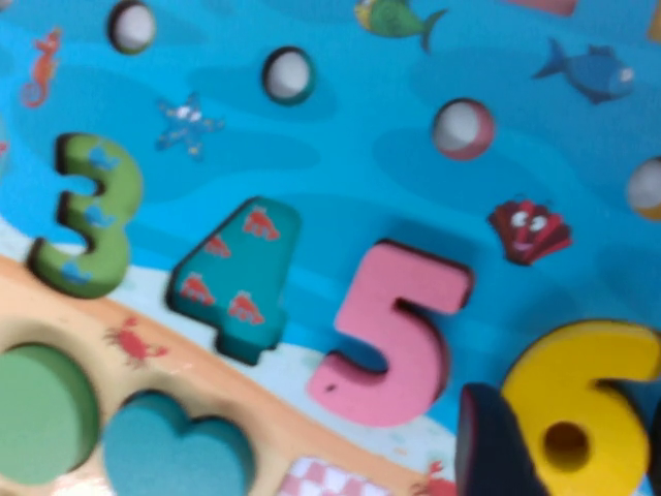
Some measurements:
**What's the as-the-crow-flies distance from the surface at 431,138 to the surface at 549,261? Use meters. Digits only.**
0.035

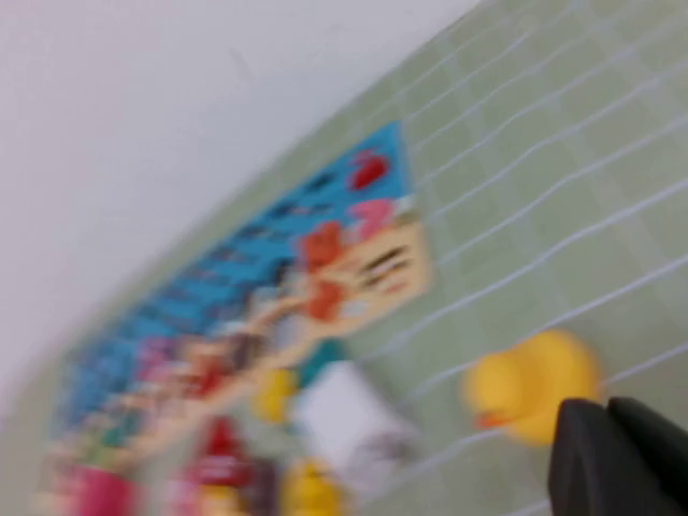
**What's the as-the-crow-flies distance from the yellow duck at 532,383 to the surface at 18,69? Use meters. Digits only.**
0.482

